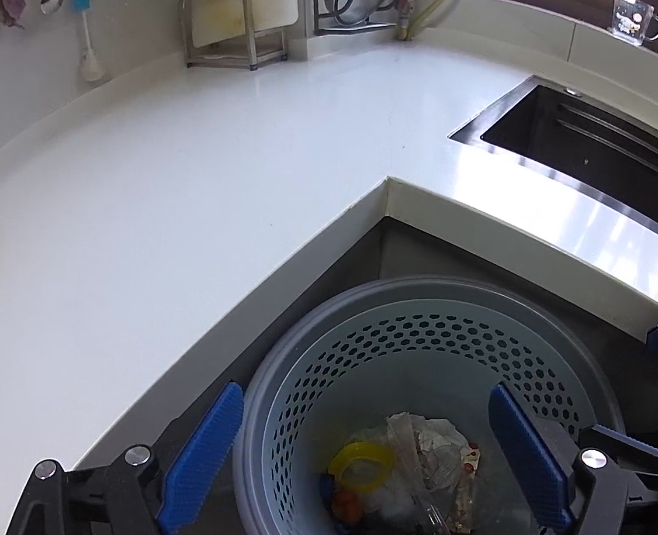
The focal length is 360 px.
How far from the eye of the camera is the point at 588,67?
0.48m

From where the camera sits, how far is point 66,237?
0.767ft

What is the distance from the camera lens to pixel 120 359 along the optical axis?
0.512ft

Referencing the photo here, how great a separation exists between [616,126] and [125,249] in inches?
27.54

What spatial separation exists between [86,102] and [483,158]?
63.8 cm

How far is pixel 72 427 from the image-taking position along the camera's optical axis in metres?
0.13

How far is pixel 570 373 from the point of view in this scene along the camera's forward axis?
222mm

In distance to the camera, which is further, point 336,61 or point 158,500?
point 336,61

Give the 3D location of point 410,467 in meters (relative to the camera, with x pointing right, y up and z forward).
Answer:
(0.089, -0.228, 0.357)

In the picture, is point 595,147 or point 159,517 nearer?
point 159,517

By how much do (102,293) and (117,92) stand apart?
543 millimetres

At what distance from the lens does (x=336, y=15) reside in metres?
0.49

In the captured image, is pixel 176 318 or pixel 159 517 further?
pixel 176 318

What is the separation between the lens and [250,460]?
7.25 inches

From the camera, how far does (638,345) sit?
0.617ft

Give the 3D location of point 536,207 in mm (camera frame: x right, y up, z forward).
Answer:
(148, 45, 225)

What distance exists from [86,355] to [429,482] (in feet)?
1.20
